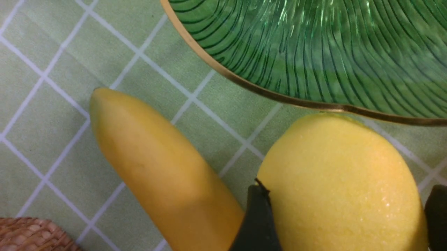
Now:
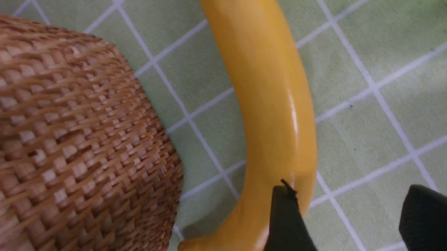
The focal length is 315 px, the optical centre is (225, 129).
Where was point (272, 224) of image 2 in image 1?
on the gripper
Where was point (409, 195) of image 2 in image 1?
on the gripper
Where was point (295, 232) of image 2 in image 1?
on the gripper
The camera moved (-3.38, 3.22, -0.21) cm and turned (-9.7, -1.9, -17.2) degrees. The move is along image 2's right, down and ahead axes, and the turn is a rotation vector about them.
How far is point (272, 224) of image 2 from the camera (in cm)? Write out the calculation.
Match in image 1: it moves with the camera, so can't triangulate
Depth by eye ≈ 8.6 cm
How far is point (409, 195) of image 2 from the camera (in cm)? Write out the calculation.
Match in image 1: it moves with the camera, so can't triangulate
Depth by eye ≈ 11.3 cm
